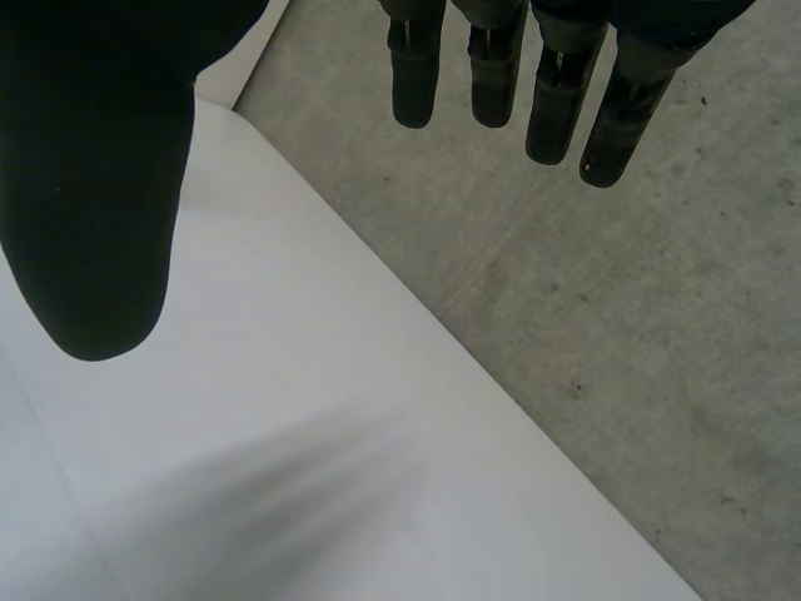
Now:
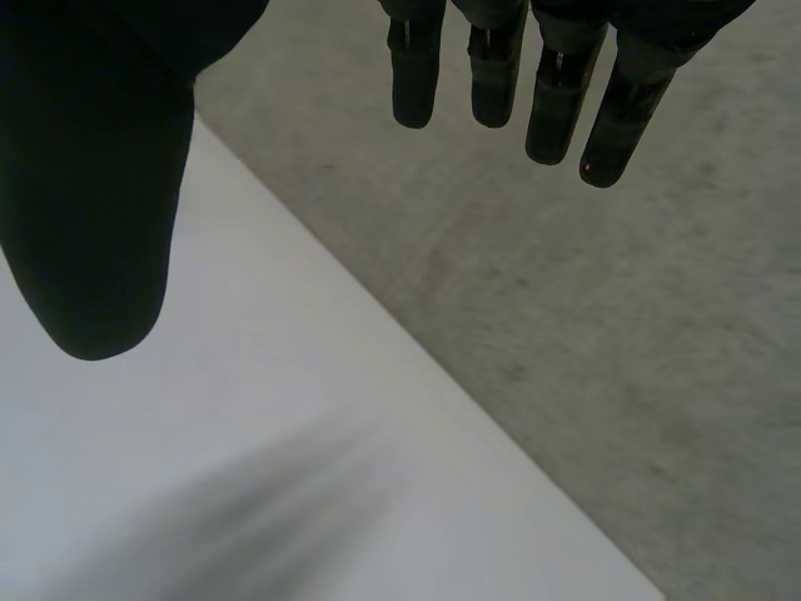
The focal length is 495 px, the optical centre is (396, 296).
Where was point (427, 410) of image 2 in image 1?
[486, 426]
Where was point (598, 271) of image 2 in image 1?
[665, 288]
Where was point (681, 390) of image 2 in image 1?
[754, 414]
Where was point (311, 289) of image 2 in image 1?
[370, 302]
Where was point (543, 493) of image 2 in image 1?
[604, 516]
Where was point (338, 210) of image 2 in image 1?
[394, 223]
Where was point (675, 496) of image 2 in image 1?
[746, 526]
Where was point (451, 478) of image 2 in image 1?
[514, 498]
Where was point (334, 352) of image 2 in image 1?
[396, 366]
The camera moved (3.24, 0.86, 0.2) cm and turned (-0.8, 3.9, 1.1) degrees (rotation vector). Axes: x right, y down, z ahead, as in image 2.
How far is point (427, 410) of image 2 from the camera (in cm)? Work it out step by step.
In image 1: (486, 426)
Lens distortion: small
Without the rotation = (486, 426) rotated by (0.8, -3.9, -1.1) degrees = (454, 416)
Disparity in x = 454 − 427 = 27 px
Pixels from centre = 454 − 396 = 58 px
Depth = (focal length × move right − pixels from centre × move ahead) / disparity = (495 × 3.24 − 58 × 0.2) / 27 = (1603.8 − 11.6) / 27 = 1592.2 / 27 = 59.0 cm
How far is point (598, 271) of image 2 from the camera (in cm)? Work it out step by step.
In image 1: (665, 288)
Lens distortion: small
Without the rotation = (665, 288) rotated by (0.8, -3.9, -1.1) degrees = (623, 277)
Disparity in x = 623 − 598 = 25 px
Pixels from centre = 623 − 396 = 227 px
Depth = (focal length × move right − pixels from centre × move ahead) / disparity = (495 × 3.24 − 227 × 0.2) / 25 = (1603.8 − 45.4) / 25 = 1558.4 / 25 = 62.3 cm
